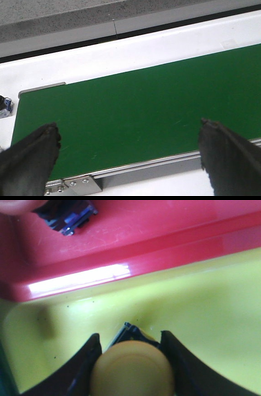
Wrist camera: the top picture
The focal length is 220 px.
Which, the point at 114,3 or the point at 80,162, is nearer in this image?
the point at 80,162

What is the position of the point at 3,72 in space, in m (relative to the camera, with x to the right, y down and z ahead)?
(-0.281, -0.057, 0.492)

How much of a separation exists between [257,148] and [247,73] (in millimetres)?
286

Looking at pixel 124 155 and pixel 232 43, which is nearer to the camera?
pixel 124 155

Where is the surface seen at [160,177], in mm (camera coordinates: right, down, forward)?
(42, 114, 326)

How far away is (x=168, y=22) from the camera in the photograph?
50.9cm

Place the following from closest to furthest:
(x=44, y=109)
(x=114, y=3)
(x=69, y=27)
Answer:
1. (x=44, y=109)
2. (x=114, y=3)
3. (x=69, y=27)

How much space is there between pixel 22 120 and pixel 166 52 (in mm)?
302

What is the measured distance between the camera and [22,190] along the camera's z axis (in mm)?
77

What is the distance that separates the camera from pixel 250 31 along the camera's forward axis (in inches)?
18.60

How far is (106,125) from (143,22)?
28.6cm

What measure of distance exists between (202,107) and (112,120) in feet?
0.41

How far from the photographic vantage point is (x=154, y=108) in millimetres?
314

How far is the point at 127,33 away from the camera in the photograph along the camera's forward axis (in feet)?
1.70

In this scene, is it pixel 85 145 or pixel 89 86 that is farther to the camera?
pixel 89 86

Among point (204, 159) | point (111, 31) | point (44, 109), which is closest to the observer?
point (204, 159)

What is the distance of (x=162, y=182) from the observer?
322mm

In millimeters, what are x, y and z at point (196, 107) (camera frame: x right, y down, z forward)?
(90, 13, 306)

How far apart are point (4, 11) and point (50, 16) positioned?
0.364ft

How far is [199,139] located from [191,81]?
234 mm

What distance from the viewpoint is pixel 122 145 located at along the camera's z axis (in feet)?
0.95

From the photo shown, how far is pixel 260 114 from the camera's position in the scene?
28.8 cm

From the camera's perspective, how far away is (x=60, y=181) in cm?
27.0
